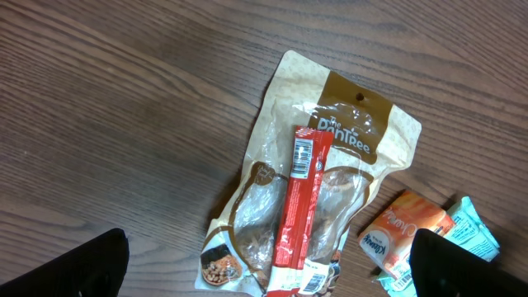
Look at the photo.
Input: Does the beige-and-brown Pantree snack bag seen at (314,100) appear on the left or right relative to the tool tip?
Output: Right.
Input: L/R offset to the small orange packet from the tips?
Output: Right: 13.8 centimetres.
Input: Which side of the fingers is the red stick pack on, and how far over?
Output: Right: 3.9 centimetres.
Input: The small orange packet — how far ahead of the fingertips along the approach axis?
Output: Around 12.8 centimetres.
